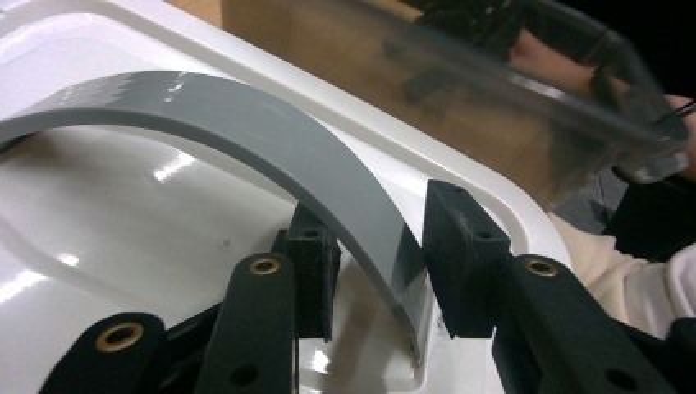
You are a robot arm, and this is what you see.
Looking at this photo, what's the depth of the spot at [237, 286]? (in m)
0.062 m.
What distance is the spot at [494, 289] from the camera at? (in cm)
Somewhere near 7.6 cm.
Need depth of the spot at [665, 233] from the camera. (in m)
About 0.433 m from the camera.
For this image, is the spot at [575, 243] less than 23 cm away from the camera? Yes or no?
no
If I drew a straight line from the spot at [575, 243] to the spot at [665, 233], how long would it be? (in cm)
I get 15.1 cm.
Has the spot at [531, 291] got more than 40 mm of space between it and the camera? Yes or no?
yes
